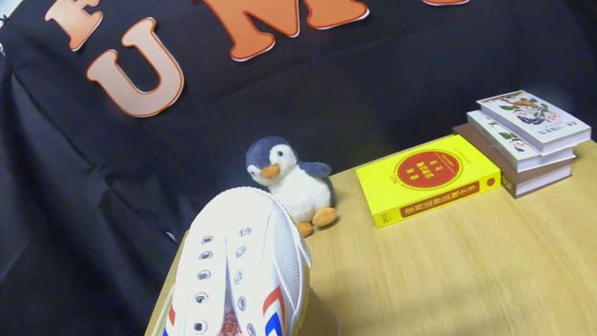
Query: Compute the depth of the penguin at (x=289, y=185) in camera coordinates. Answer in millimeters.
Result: approximately 570 millimeters
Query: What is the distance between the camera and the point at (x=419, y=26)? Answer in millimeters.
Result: approximately 619 millimeters
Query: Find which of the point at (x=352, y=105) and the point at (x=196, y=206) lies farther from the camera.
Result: the point at (x=196, y=206)
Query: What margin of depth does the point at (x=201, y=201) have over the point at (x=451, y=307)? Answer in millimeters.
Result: approximately 695 millimeters
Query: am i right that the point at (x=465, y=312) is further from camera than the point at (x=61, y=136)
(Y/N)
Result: N
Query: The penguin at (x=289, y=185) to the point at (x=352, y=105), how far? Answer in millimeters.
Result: approximately 344 millimeters
